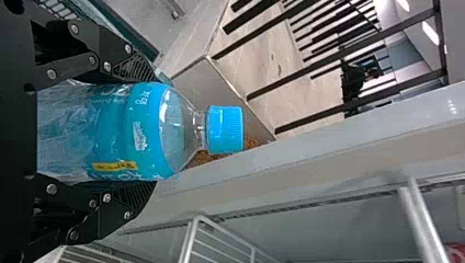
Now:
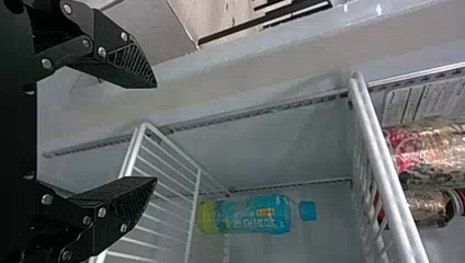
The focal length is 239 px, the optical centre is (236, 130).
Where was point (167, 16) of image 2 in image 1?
[216, 82]
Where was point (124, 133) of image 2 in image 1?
[179, 219]
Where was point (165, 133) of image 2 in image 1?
[216, 221]
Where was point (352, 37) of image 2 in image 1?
[398, 145]
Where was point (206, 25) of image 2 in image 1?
[253, 81]
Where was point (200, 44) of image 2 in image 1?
[248, 100]
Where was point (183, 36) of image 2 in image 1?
[232, 95]
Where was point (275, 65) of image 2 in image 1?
[317, 169]
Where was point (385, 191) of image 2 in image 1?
out of view
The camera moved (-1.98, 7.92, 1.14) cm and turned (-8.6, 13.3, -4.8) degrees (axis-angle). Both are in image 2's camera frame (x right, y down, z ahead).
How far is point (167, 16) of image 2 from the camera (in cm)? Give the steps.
Same point in image 1: (216, 82)
Lens distortion: small
Without the rotation = (216, 82) rotated by (8.6, -13.3, 4.8) degrees = (162, 36)
Parallax in y = 36 − 16 = 20 px
Pixels from centre = 36 − 130 = -94 px
Depth = (focal length × move down − pixels from centre × move ahead) ÷ parallax = (239 × 7.92 − (-94) × 1.14) ÷ 20 = (1892.88 − (-107.16)) ÷ 20 = 2000.04 ÷ 20 = 100.0 cm
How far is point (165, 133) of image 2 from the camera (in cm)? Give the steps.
Same point in image 1: (216, 221)
Lens distortion: small
Without the rotation = (216, 221) rotated by (8.6, -13.3, 4.8) degrees = (154, 181)
Parallax in y = 181 − 133 = 48 px
Pixels from centre = 181 − 130 = 51 px
Depth = (focal length × move down − pixels from centre × move ahead) ÷ parallax = (239 × 7.92 − 51 × 1.14) ÷ 48 = (1892.88 − 58.14) ÷ 48 = 1834.74 ÷ 48 = 38.2 cm
